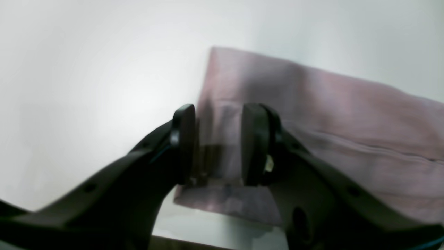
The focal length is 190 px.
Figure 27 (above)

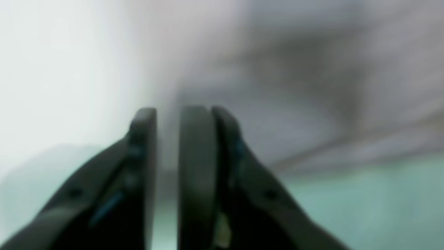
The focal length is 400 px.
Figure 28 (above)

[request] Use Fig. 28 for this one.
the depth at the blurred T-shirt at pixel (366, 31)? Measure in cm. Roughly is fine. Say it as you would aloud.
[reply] Twenty-two centimetres.
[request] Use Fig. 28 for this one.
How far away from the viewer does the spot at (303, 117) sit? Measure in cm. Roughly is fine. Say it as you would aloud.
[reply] Twenty-one centimetres.
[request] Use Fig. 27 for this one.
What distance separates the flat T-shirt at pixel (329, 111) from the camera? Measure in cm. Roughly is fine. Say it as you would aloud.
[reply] Seventeen centimetres.
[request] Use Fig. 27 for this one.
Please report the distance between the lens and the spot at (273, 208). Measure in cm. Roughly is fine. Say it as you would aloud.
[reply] Seventeen centimetres.
